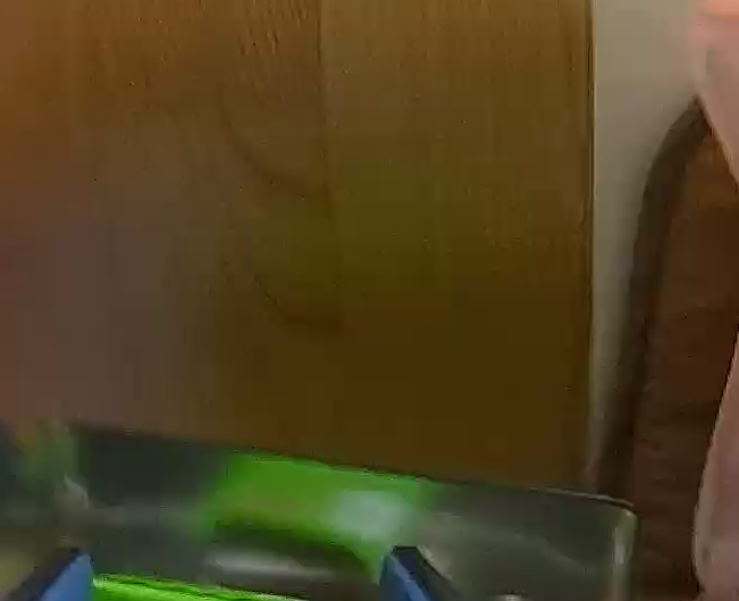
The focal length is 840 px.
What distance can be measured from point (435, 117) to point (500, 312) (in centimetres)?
7.1

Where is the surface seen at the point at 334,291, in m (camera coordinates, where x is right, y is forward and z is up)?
(-0.013, 0.303, 0.003)

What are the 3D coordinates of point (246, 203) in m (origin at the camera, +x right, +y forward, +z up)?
(-0.043, 0.299, 0.035)

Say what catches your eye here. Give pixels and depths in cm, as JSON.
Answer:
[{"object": "tray", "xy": [548, 535], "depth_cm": 23.8}, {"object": "wooden panel", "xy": [140, 35], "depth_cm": 29.0}]

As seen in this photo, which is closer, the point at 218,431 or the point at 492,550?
the point at 492,550

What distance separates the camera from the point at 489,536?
24.2 cm

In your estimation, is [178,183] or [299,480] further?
[178,183]

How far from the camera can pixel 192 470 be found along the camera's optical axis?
273mm

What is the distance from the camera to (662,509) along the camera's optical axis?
11.09 inches

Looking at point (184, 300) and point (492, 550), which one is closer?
point (492, 550)

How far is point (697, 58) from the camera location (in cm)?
24.1

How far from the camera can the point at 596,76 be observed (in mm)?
268

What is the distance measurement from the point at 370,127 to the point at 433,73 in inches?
1.12

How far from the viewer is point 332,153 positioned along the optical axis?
0.939 ft

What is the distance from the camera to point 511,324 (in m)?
0.296

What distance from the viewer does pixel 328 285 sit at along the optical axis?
0.303 m

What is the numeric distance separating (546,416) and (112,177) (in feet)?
0.608

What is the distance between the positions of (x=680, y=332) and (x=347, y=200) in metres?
0.125
